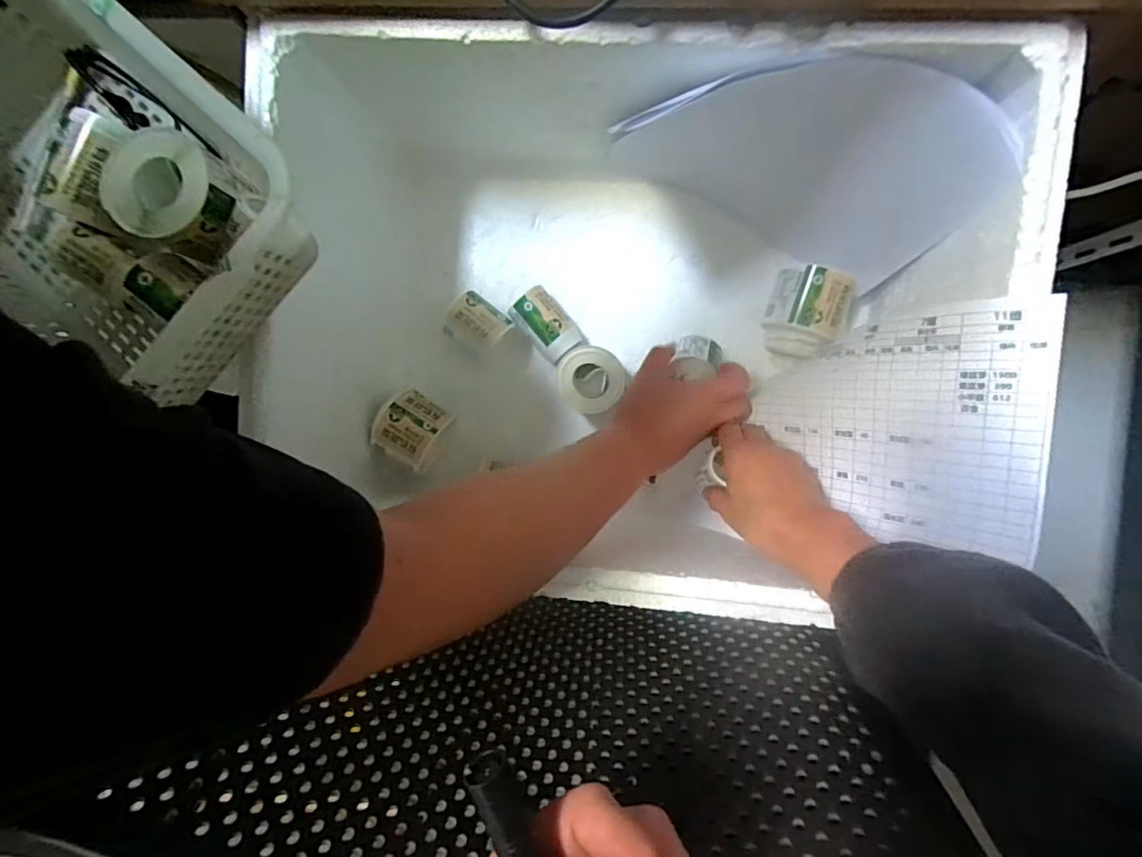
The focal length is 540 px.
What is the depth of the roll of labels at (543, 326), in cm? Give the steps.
Opposite edges: (522, 294), (569, 352)
Real size ≈ 7.7 cm
Size in the image = sqrt((569 - 522)^2 + (352 - 294)^2) = 75 px
Distance = focal length * real size / size in the image = 540 * 7.7 / 75 = 55.4 cm
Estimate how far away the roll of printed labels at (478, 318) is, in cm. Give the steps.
Opposite edges: (453, 302), (501, 339)
Real size ≈ 6.4 cm
Size in the image = sqrt((501 - 453)^2 + (339 - 302)^2) = 61 px
Distance = focal length * real size / size in the image = 540 * 6.4 / 61 = 56.7 cm
